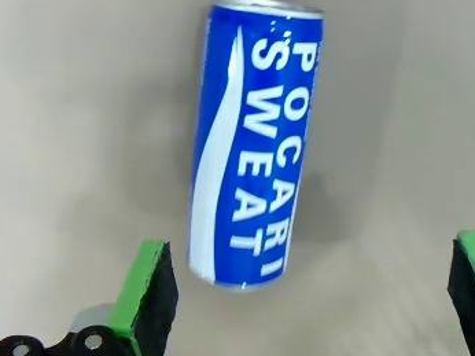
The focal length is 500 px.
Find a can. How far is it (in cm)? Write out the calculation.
Location: (249, 146)
Endpoints: (195, 137), (304, 150)
Span in the image = √((304 - 195)² + (150 - 137)²) = 110 px
Real span ≈ 4.8 cm
Distance = focal length × real span / span in the image = 500 × 4.8 / 110 = 21.8 cm
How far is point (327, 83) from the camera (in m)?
0.249
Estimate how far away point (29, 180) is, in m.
0.272
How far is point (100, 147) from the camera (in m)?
0.263
